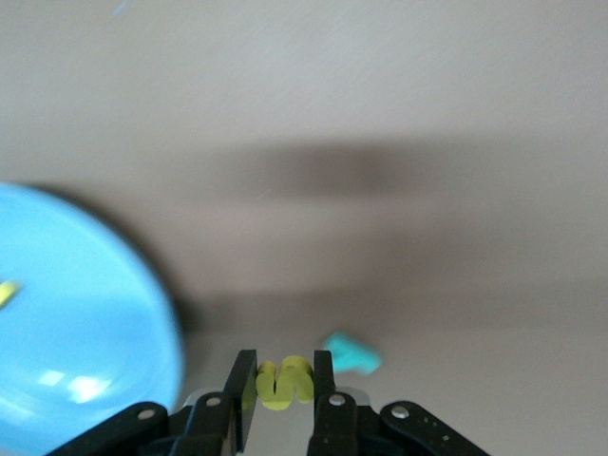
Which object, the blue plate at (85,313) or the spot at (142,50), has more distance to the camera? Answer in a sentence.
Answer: The farther one is the blue plate at (85,313).
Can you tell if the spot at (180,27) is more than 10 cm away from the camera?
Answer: Yes.
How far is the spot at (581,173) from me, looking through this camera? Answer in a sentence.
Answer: I'd estimate 19.0 cm.
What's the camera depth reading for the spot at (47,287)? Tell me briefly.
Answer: Looks like 23.4 cm.
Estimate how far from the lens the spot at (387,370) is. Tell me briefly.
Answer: Around 23.9 cm.
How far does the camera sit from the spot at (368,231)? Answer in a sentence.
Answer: It's about 21.0 cm away.
